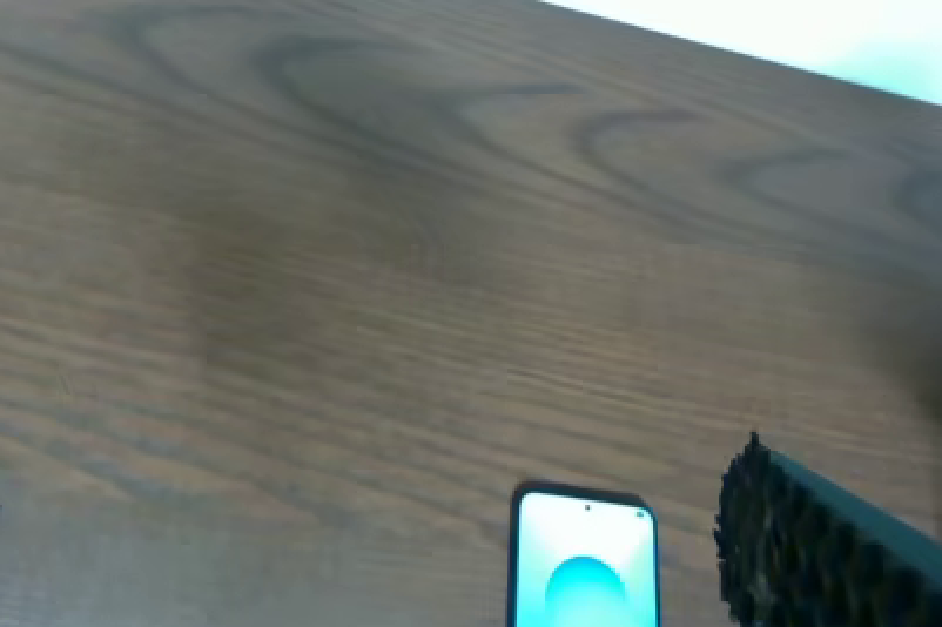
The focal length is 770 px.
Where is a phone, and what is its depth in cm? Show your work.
Position in the image: (583, 543)
Endpoints: (510, 560), (656, 560)
Apparent size = 656 - 510 = 146 px
Actual size ~ 7.5 cm
Depth = focal length * actual size / apparent size = 770 * 7.5 / 146 = 39.6 cm
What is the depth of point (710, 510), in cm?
40.5
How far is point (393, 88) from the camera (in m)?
0.470
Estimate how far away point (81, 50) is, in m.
0.432
